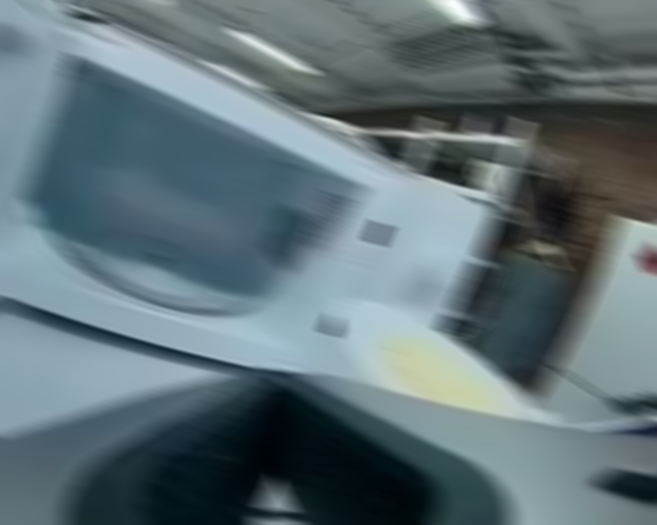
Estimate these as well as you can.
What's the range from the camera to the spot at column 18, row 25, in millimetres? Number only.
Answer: 124
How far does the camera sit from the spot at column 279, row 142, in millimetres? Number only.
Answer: 283
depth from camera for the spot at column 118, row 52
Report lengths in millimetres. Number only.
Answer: 207
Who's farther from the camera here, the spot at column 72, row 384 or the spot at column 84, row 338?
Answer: spot at column 84, row 338
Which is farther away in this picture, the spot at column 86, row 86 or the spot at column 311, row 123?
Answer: spot at column 86, row 86
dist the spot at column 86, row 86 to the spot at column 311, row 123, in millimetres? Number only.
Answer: 286
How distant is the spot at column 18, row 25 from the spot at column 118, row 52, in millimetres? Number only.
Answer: 89
